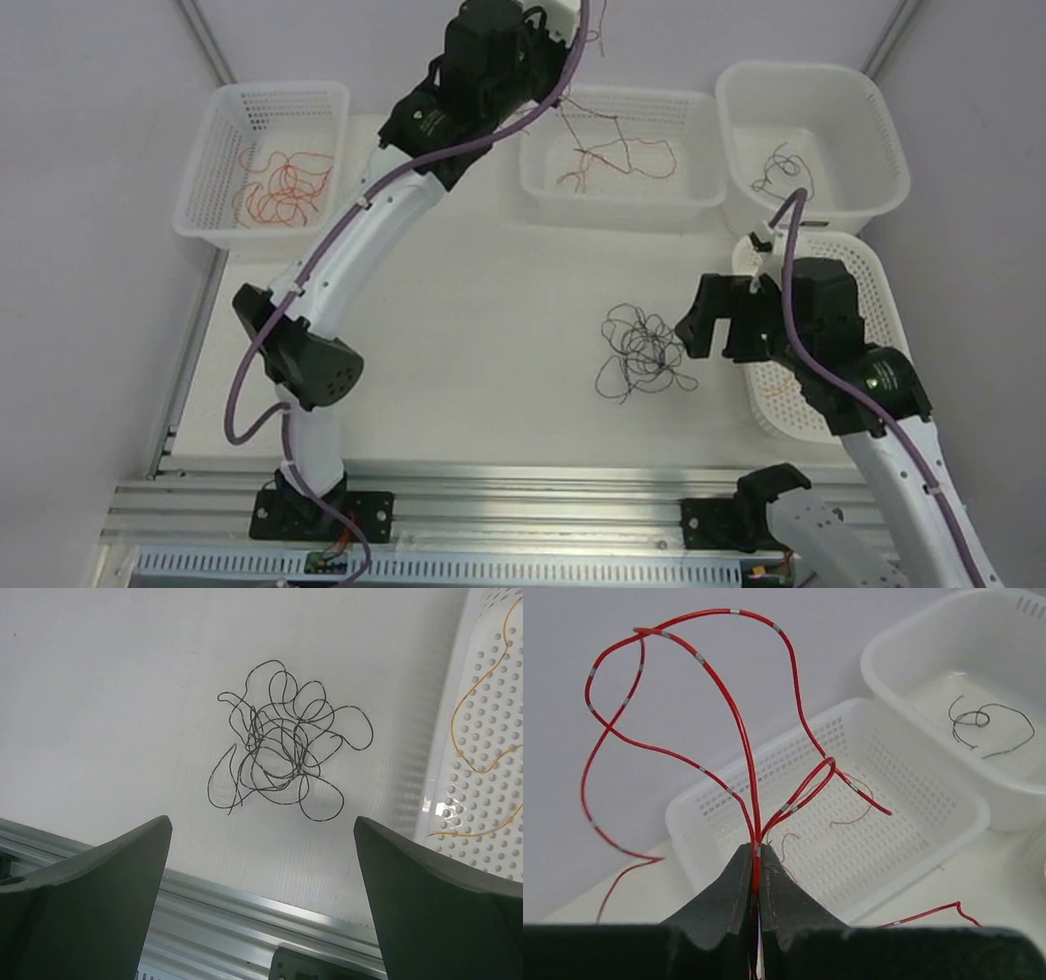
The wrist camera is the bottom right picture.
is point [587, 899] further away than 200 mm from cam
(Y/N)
Y
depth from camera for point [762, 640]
about 47.4 cm
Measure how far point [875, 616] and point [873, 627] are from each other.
about 1.5 cm
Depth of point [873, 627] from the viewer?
about 57.5 cm
